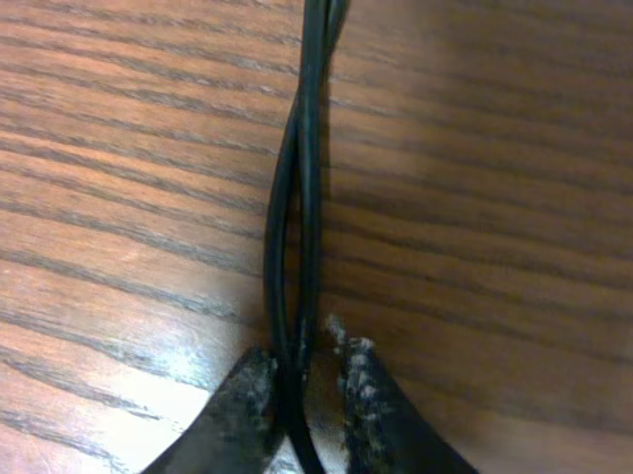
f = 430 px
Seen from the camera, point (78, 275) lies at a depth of 101 mm.
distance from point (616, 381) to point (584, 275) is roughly 24 mm
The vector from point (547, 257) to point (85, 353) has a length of 110 mm.
